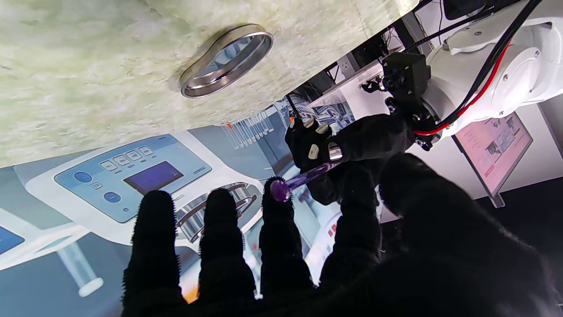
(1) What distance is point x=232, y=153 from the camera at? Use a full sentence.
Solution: Point x=232, y=153 sits 0.926 metres from the camera.
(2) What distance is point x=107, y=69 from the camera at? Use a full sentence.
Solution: Point x=107, y=69 sits 0.304 metres from the camera.
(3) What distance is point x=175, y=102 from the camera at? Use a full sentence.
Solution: Point x=175, y=102 sits 0.508 metres from the camera.
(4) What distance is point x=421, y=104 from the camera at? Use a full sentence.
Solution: Point x=421, y=104 sits 0.251 metres from the camera.
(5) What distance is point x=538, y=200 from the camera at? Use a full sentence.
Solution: Point x=538, y=200 sits 2.705 metres from the camera.
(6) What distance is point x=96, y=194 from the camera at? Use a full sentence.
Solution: Point x=96, y=194 sits 0.522 metres from the camera.
